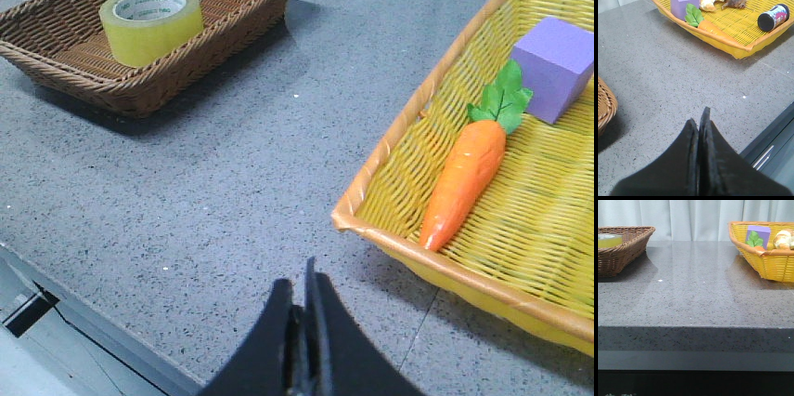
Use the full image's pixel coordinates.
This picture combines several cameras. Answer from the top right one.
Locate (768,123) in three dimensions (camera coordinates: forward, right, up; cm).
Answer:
(32.9, 12.0, -4.2)

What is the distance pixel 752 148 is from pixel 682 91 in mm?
165

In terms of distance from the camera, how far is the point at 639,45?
512 mm

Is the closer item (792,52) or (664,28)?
(792,52)

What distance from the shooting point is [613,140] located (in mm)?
327

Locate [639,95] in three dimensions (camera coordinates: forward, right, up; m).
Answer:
(0.392, -0.109, 0.005)

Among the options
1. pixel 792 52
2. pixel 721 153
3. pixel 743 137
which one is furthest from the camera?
pixel 792 52

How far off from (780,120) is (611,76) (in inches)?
13.86

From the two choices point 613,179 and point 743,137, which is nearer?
point 613,179

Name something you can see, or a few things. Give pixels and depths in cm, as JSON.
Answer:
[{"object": "table", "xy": [673, 78], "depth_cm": 41.9}, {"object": "small dark can", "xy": [773, 16], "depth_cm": 46.8}, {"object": "yellow basket", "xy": [742, 45], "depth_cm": 36.5}]

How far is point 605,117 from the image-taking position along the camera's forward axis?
27.6cm

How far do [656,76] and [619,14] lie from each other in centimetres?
34.5

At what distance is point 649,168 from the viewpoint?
2.73 inches

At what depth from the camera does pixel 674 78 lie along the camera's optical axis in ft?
1.372

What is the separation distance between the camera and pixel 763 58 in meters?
0.444

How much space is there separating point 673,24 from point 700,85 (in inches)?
10.58

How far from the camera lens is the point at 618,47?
50.9cm

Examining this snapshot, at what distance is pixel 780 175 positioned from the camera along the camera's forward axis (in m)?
1.103
